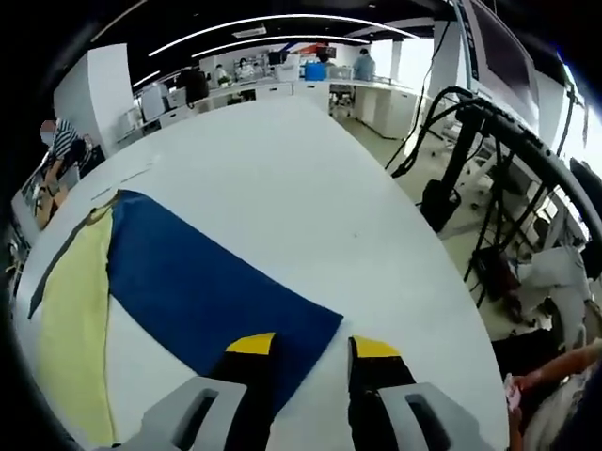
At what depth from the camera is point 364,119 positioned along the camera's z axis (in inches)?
104.40

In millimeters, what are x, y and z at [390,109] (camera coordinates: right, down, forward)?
(1049, -1720, 1990)

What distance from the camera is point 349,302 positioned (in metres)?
0.129

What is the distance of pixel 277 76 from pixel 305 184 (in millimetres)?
2164

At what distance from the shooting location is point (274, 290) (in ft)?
0.444

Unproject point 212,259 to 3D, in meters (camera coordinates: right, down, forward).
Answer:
(-0.081, 0.014, 0.152)

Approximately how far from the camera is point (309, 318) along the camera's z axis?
123 mm

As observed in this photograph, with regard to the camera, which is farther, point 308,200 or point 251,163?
point 251,163

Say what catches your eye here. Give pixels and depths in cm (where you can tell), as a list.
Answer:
- stand (469, 141)
- blue sleeve (208, 282): 13.9 cm

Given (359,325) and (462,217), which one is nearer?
(359,325)

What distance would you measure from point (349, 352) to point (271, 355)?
4.5 centimetres

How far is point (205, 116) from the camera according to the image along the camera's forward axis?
0.619 m

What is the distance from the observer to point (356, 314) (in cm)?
12.4

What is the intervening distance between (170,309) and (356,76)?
11.500 feet

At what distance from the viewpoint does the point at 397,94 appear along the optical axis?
6.023 feet

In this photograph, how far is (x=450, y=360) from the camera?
9.6cm

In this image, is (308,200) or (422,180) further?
(422,180)

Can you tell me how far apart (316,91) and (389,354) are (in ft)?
7.716
